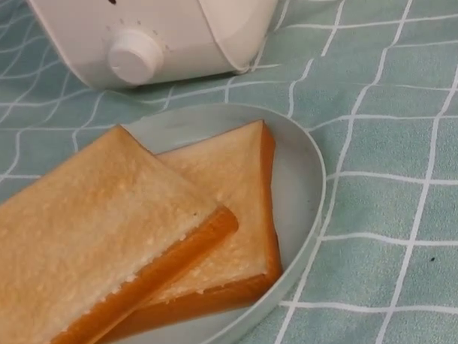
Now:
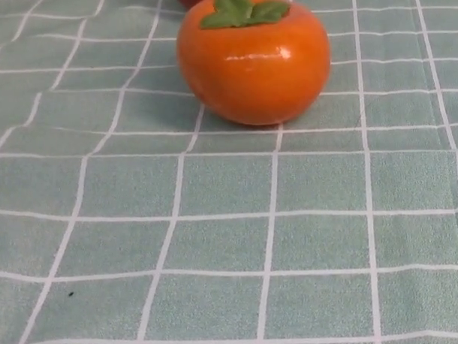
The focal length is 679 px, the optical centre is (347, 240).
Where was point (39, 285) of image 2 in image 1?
[402, 248]
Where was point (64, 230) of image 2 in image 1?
[420, 193]
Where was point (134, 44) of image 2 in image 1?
out of view
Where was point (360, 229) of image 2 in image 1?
out of view
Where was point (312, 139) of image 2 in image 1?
out of view
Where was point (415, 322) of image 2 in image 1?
out of view
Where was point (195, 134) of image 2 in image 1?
out of view
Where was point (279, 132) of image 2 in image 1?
out of view
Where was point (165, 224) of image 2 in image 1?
out of view
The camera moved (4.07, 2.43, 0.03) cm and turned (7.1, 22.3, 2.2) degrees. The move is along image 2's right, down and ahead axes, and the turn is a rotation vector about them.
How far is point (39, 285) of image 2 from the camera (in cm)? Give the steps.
Match in image 1: (402, 248)
Lens distortion: small
Corrected for the turn = (402, 248) rotated by (-7.1, -22.3, -2.2) degrees = (132, 339)
Disparity in x = 132 - 39 = 93 px
Pixels from centre = 132 - 347 = -215 px
Depth = (focal length * move right - pixels from centre * move ahead) / disparity = (679 * 4.07 - (-215) * 0.03) / 93 = (2763.53 - (-6.45)) / 93 = 2769.98 / 93 = 29.8 cm
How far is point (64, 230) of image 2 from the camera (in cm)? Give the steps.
Match in image 1: (420, 193)
Lens distortion: small
Corrected for the turn = (420, 193) rotated by (-7.1, -22.3, -2.2) degrees = (150, 281)
Disparity in x = 150 - 64 = 86 px
Pixels from centre = 150 - 347 = -197 px
Depth = (focal length * move right - pixels from centre * move ahead) / disparity = (679 * 4.07 - (-197) * 0.03) / 86 = (2763.53 - (-5.91)) / 86 = 2769.44 / 86 = 32.2 cm
